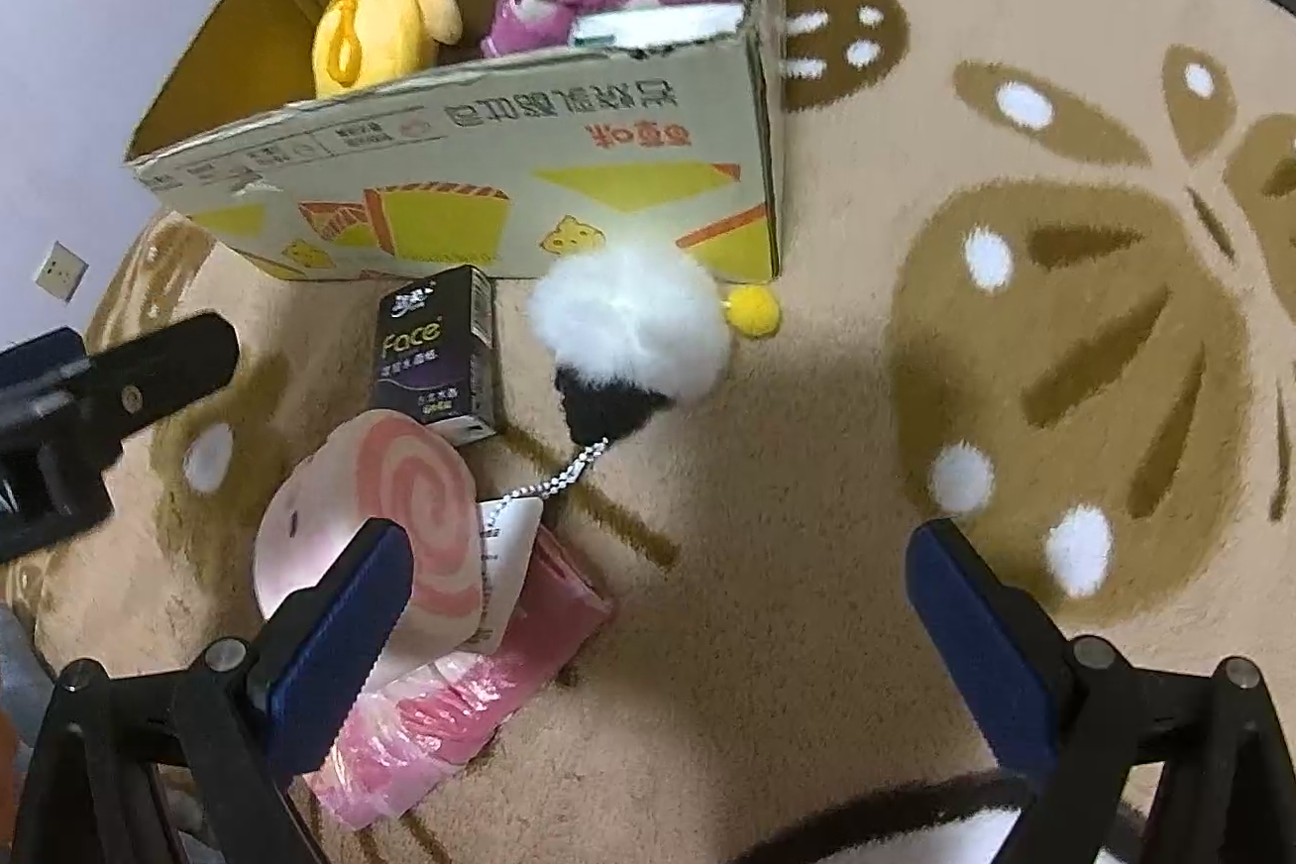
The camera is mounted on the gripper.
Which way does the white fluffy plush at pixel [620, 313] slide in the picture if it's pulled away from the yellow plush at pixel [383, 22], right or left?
right
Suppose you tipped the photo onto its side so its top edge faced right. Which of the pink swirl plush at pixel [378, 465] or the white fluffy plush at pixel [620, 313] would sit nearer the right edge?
the white fluffy plush
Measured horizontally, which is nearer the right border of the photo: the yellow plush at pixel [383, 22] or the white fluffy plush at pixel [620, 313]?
the white fluffy plush
